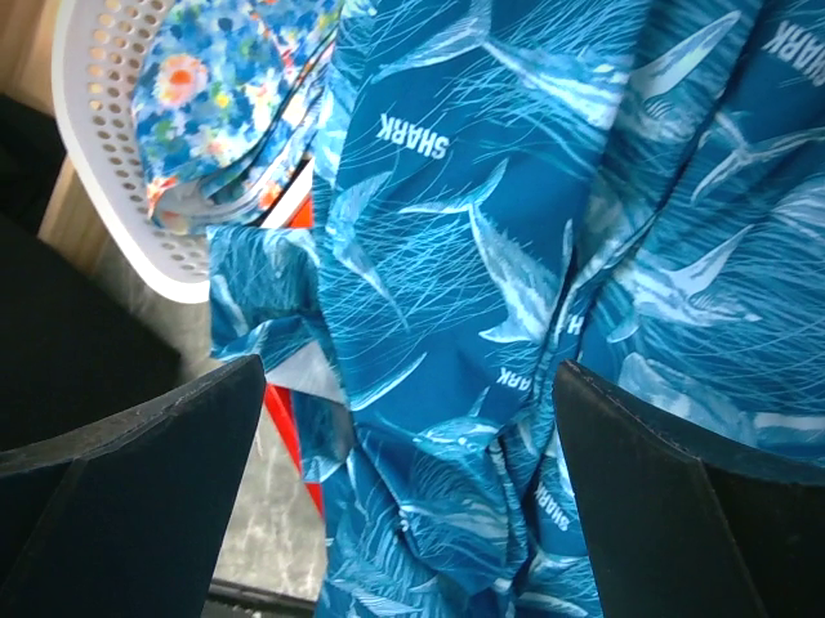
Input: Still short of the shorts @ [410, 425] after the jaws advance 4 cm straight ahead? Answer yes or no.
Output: No.
